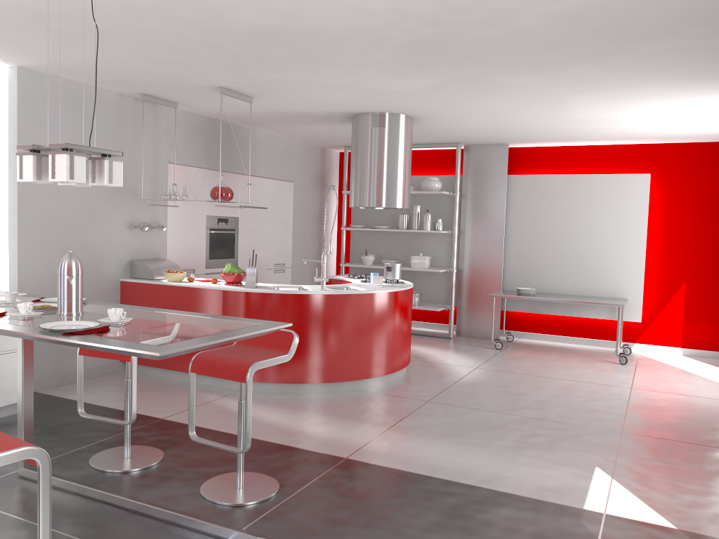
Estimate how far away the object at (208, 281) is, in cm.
592.2
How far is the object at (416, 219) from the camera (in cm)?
836.5
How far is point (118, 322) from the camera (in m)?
2.588
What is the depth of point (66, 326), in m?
2.401
